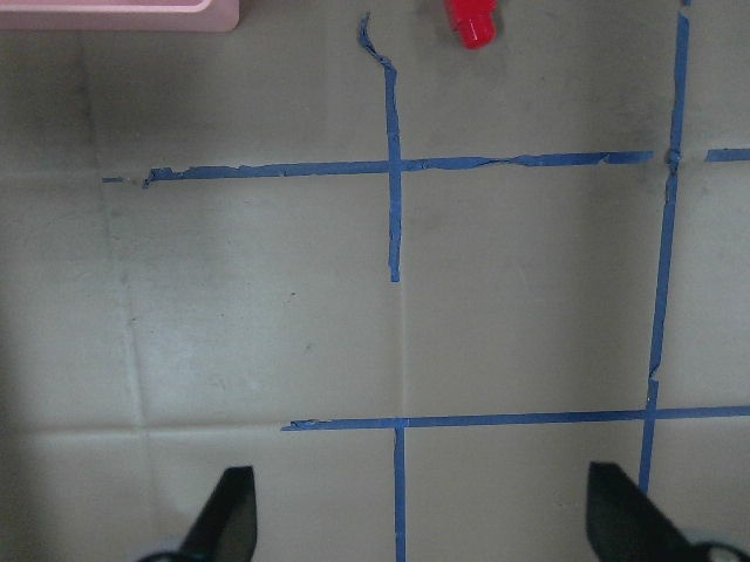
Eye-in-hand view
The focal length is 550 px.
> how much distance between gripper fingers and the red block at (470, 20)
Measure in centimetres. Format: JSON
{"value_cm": 36.2}
